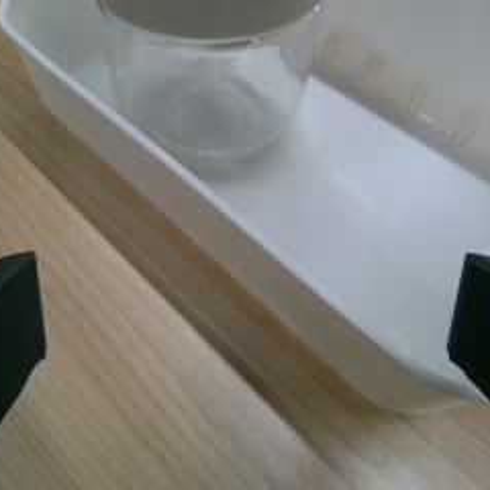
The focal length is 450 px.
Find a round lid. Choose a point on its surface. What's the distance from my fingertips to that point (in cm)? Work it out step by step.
Where the fingertips would meet: pixel (240, 270), depth ≈ 11.2 cm
Round lid: pixel (188, 21), depth ≈ 12.6 cm
Ahead = object depth − fingertip depth = 12.6 − 11.2 = 1.4 cm
Right of the fingertips ≈ -1.4 cm
Down from the fingertips ≈ -7.0 cm
Distance = √(ahead² + right² + down²) = √(1.4² + (-1.4)² + (-7.0)²) = 7.3 cm
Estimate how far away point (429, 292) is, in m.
0.165
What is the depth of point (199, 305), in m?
0.164
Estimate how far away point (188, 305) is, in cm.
16.4
